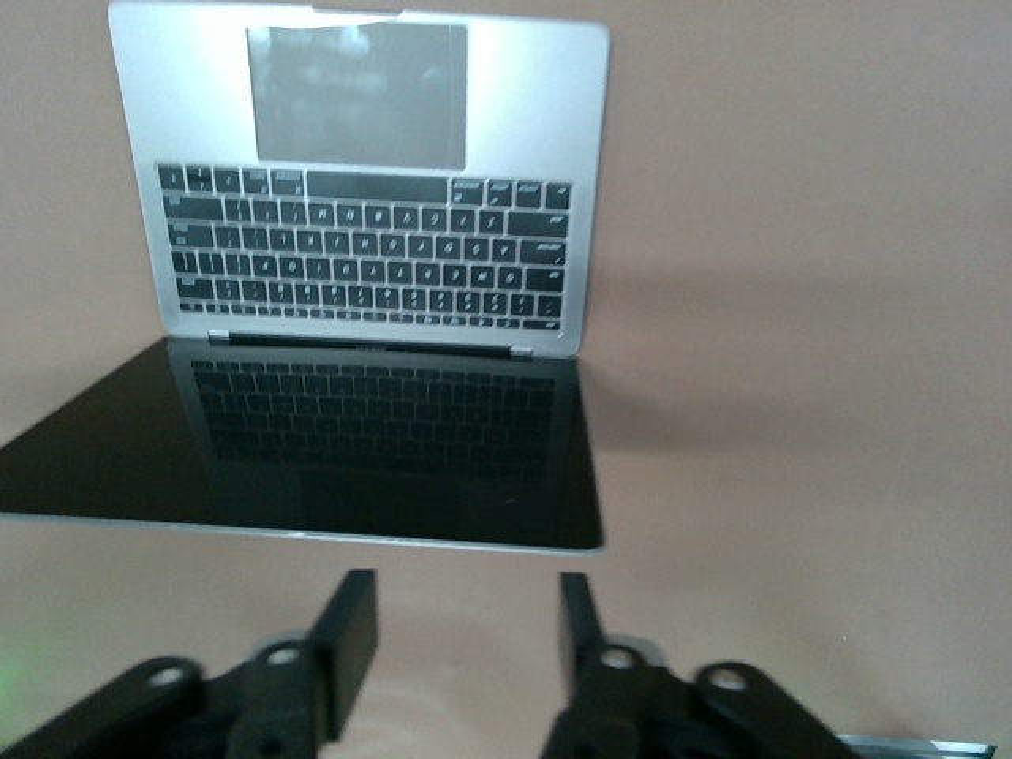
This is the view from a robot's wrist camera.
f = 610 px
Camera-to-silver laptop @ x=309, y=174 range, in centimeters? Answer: 39.9 cm
